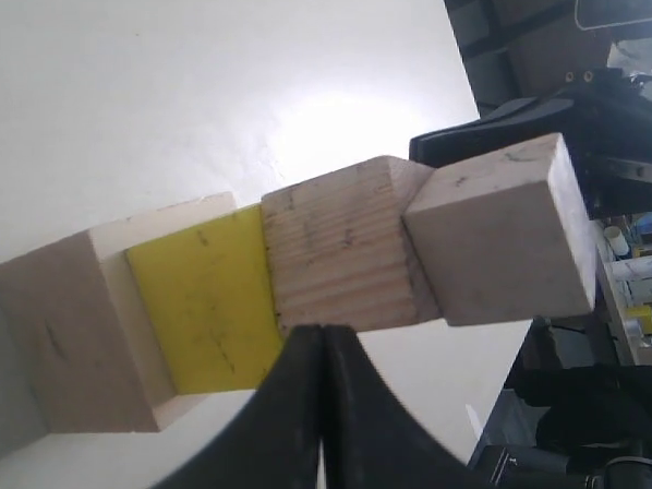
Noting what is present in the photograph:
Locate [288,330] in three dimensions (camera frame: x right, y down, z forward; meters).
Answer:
(-0.012, 0.028, 0.175)

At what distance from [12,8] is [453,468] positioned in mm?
304

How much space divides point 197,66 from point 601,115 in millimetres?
257

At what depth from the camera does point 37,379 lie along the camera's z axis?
239 millimetres

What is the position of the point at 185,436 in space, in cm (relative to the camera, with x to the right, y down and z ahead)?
(-7.8, 10.6, 30.4)

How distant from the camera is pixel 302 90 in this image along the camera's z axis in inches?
18.43

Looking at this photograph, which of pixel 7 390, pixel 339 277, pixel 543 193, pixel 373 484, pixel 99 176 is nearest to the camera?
pixel 373 484

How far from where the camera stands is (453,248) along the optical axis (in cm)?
14.6

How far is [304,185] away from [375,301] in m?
0.041

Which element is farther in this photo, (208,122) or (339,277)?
(208,122)

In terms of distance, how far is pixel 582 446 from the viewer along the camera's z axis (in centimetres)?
142.9

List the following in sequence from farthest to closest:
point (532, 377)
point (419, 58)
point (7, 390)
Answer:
point (532, 377) > point (419, 58) > point (7, 390)

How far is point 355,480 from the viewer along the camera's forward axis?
0.212 ft

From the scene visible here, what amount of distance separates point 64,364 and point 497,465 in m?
0.489

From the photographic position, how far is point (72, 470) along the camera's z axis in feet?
0.824

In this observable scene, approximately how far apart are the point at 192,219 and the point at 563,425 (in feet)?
4.960

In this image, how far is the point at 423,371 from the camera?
21.40 inches

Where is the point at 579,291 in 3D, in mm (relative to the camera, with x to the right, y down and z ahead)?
(64, 12, 137)

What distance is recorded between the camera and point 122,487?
0.884 ft

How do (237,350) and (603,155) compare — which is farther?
(603,155)

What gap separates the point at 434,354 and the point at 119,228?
0.432m

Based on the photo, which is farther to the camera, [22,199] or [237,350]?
[22,199]

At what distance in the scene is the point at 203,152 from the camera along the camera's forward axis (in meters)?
0.357
